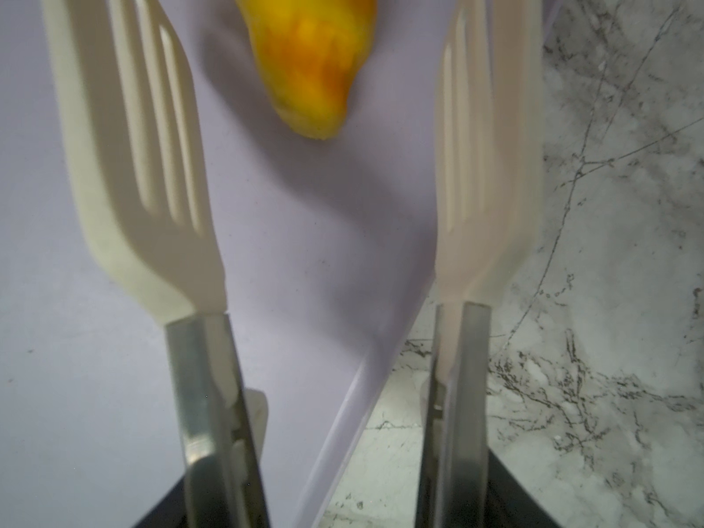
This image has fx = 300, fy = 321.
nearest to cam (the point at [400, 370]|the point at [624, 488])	the point at [400, 370]
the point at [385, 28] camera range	4in
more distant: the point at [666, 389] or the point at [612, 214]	the point at [666, 389]
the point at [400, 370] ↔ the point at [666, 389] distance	7in
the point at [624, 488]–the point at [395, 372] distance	7in
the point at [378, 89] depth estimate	5in
